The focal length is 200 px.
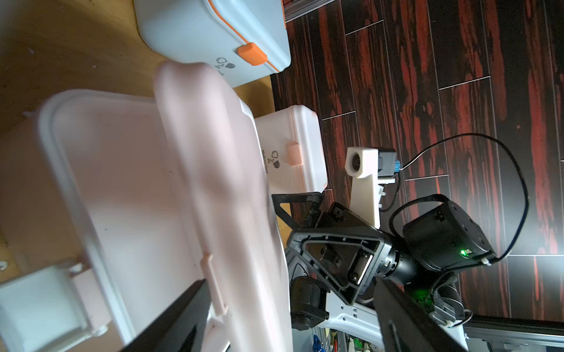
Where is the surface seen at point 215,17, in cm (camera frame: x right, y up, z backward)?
(-8.7, 17.9, -23.5)

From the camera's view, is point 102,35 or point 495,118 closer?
point 102,35

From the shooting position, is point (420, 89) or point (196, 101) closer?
point (196, 101)

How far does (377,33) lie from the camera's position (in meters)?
0.58

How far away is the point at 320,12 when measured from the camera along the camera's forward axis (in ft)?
2.09

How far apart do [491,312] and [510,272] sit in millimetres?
127

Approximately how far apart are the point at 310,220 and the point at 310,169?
8.01 inches

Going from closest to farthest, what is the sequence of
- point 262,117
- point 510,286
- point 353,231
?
point 353,231 < point 262,117 < point 510,286

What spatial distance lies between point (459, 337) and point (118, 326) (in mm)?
359

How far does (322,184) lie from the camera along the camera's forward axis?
1.675 ft

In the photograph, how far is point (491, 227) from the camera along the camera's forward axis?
1.761 feet

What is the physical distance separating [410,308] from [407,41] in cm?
69.1

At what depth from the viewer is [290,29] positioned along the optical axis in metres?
0.68

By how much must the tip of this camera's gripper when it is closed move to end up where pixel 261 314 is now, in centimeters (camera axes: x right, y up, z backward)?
(-1.5, -2.1, -1.6)

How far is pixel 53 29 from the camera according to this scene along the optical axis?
0.649 ft

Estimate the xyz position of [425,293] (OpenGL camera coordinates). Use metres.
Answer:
(0.163, -0.129, -0.237)

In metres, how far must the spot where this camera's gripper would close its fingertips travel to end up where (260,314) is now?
0.03

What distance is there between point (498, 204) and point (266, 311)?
0.70 m

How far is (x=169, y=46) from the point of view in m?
0.27

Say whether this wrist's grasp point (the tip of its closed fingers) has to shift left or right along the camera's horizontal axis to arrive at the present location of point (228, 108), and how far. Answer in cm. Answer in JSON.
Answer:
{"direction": "left", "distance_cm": 3.0}

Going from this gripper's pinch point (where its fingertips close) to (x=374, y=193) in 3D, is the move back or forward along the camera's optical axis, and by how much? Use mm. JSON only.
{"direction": "forward", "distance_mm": 133}

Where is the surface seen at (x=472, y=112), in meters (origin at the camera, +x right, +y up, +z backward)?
(0.482, 0.163, -0.519)

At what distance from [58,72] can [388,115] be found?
66.4cm

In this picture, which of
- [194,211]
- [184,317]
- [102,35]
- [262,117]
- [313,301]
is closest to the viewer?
[184,317]

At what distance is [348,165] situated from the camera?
24.1cm

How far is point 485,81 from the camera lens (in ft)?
1.65

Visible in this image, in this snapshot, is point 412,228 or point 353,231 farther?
point 412,228
